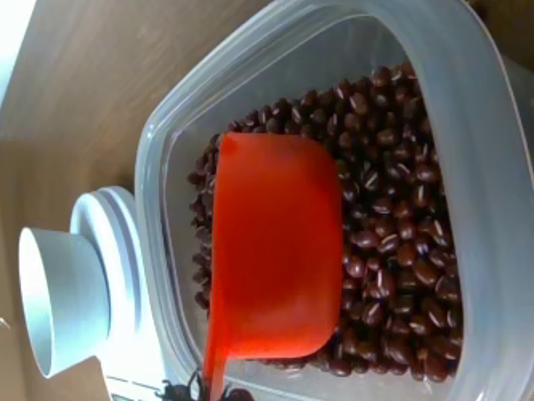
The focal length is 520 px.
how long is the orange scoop 5.7 cm end to end.
